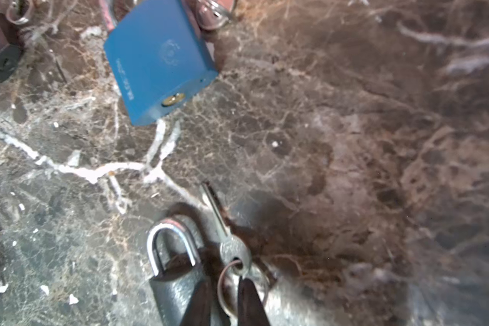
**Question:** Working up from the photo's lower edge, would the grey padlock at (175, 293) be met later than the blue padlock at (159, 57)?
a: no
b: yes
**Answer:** a: no

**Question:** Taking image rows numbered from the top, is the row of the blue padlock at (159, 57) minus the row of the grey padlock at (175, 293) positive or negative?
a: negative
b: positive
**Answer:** a: negative

